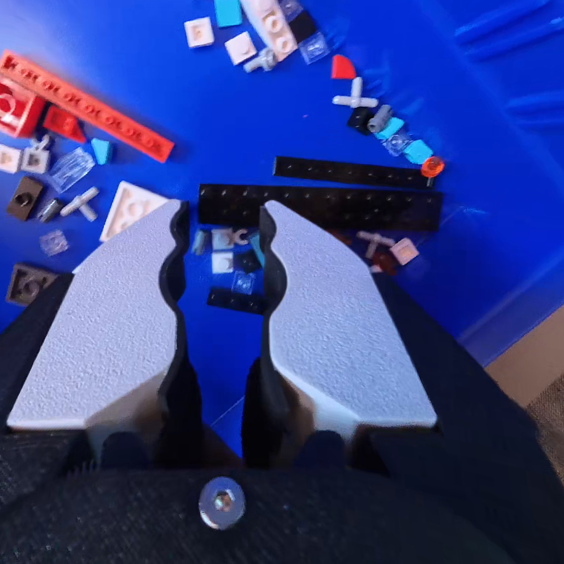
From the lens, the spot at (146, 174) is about 13.9 centimetres away.
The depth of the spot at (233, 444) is 17.1 centimetres.
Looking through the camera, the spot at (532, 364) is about 20.3 centimetres away.
